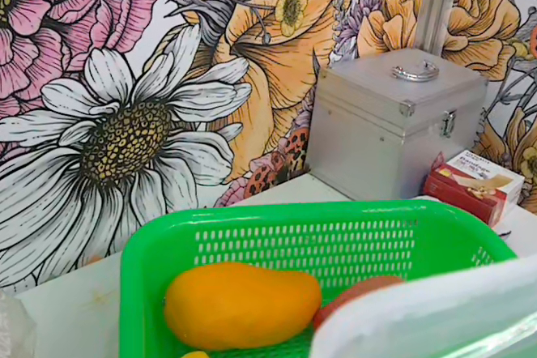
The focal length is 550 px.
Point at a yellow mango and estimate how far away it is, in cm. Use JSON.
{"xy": [232, 304], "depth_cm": 48.3}
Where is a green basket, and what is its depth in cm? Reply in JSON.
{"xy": [345, 244], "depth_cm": 58.4}
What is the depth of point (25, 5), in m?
0.457
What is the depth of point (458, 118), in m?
0.856
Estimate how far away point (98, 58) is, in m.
0.525
